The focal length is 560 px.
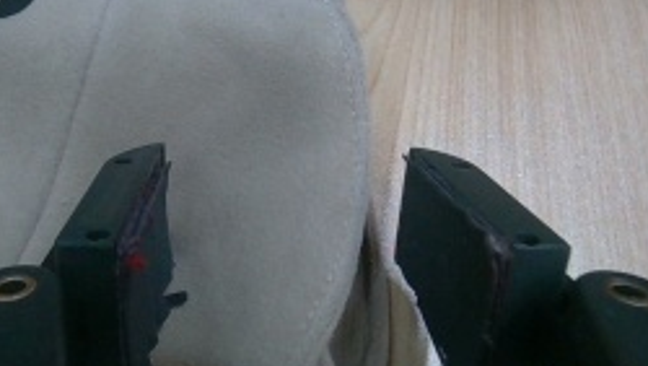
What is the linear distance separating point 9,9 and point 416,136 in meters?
0.095

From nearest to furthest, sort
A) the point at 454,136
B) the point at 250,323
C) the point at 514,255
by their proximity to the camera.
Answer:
the point at 514,255
the point at 250,323
the point at 454,136

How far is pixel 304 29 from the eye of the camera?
0.113 m

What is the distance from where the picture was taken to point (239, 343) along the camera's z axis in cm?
9.8

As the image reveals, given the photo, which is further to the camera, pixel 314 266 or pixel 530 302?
pixel 314 266

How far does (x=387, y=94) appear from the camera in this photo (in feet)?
0.453

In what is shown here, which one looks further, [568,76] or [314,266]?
[568,76]

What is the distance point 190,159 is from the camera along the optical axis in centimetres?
10.2

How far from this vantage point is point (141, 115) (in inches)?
4.12

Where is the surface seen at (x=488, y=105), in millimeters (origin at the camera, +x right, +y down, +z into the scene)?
(38, -18, 140)

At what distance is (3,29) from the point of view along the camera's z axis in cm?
10.9

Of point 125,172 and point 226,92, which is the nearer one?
point 125,172

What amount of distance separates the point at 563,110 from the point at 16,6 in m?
0.127

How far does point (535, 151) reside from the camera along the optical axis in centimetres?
13.4

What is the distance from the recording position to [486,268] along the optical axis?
0.074 meters

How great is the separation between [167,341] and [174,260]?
15mm

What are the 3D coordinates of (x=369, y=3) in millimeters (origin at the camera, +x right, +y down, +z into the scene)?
(11, -48, 153)

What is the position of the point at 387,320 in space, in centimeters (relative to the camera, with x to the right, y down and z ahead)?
(1.1, 2.6, 10.9)

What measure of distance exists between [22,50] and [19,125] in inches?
0.68

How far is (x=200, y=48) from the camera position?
0.363 ft

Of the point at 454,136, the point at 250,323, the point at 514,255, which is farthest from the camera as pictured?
the point at 454,136

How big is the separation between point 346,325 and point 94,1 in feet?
0.279
